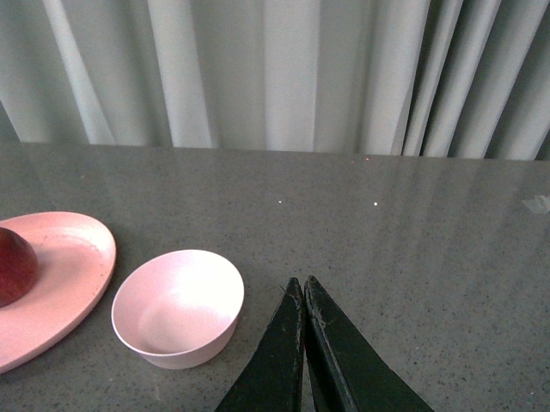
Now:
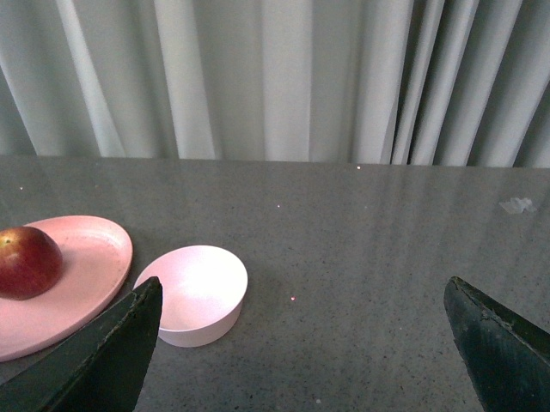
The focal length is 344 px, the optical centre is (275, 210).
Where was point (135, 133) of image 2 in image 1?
[125, 119]
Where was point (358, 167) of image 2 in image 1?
[367, 159]
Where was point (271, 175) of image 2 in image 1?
[273, 166]
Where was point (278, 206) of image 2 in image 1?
[279, 202]
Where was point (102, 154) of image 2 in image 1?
[90, 141]
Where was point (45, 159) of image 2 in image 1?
[28, 145]
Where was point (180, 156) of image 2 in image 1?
[174, 144]
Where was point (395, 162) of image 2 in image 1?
[407, 153]
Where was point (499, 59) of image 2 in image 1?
[530, 40]
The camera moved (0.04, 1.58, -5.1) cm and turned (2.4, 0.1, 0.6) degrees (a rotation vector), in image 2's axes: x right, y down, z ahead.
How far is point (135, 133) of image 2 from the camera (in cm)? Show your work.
Same point in image 1: (125, 119)
Lens distortion: small
Without the rotation = (125, 119) rotated by (-2.4, -0.1, -0.6) degrees = (125, 136)
Shift in x = 125 - 135 = -10 px
Pixels from centre = 125 - 275 = -150 px
Depth = (focal length · move right - pixels from centre · move ahead) / shift = (344 · 0.04 - (-150) · (-5.1)) / (-10) = (13.76 - 765) / (-10) = -751.24 / (-10) = 75.1 cm
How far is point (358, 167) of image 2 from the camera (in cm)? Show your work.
Same point in image 1: (367, 159)
Lens distortion: small
Without the rotation = (367, 159) rotated by (-2.4, -0.1, -0.6) degrees = (365, 173)
Shift in x = 365 - 358 = 7 px, too small to triangulate
Depth by eye ≈ 72.8 cm
